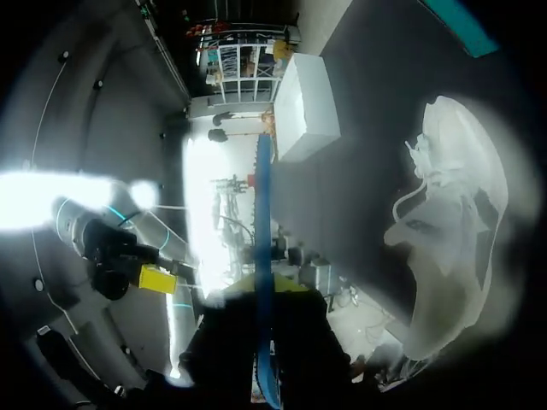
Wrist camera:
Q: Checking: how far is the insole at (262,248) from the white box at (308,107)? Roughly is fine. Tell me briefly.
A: About 0.4 meters, straight-line.
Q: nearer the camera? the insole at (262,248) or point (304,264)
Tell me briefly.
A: The insole at (262,248) is the nearer one.
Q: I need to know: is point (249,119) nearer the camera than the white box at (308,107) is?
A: no
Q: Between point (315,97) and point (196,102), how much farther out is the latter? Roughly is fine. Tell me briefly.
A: 4.1 meters more distance.
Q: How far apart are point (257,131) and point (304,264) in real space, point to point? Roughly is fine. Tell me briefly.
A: About 3.8 meters.
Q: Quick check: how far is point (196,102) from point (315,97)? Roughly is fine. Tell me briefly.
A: About 5.5 meters, straight-line.
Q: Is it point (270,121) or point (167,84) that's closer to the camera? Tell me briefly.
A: Point (167,84).
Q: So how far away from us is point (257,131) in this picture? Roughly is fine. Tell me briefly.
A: It's 4.6 meters away.
